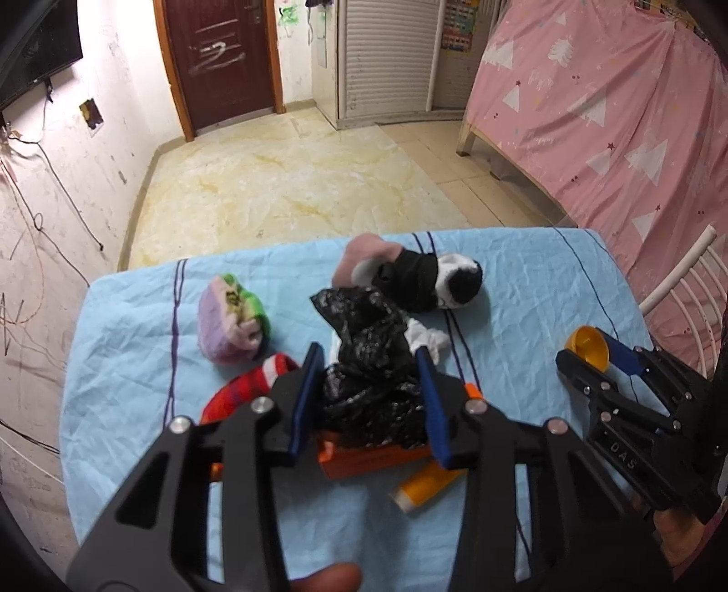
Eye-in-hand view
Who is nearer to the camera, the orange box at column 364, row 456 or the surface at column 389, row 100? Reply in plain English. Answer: The orange box at column 364, row 456, I think.
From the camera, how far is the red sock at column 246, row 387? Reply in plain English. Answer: Close to 122mm.
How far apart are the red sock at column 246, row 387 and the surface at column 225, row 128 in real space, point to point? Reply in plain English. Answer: Approximately 2517mm.
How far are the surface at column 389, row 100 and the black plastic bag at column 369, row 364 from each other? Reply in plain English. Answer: Best guess: 2156mm.
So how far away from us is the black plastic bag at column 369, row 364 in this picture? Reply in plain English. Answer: Depth: 102mm.
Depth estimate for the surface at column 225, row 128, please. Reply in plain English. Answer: Approximately 1869mm.
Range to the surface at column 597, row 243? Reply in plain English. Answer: 244mm.
